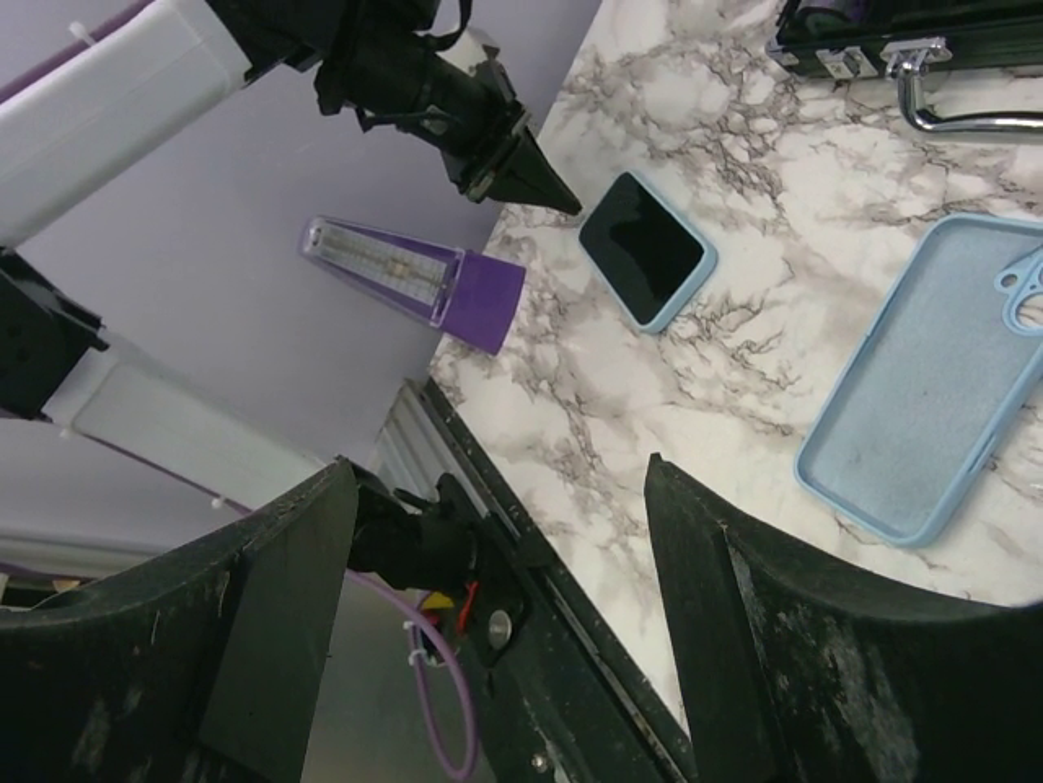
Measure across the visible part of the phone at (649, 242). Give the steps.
Real size ≈ 7.2 cm
Edges: (610, 286), (676, 214)
Size in the image = √((676 - 610)² + (286 - 214)²) = 98 px
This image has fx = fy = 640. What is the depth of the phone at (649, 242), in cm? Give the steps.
Distance from the camera = focal length · real size / size in the image = 640 · 7.2 / 98 = 47.0 cm
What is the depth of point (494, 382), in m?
0.623
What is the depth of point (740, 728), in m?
0.085
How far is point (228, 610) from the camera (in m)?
0.085
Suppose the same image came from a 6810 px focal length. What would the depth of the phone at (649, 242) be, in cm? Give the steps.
Distance from the camera = focal length · real size / size in the image = 6810 · 7.2 / 98 = 500.3 cm
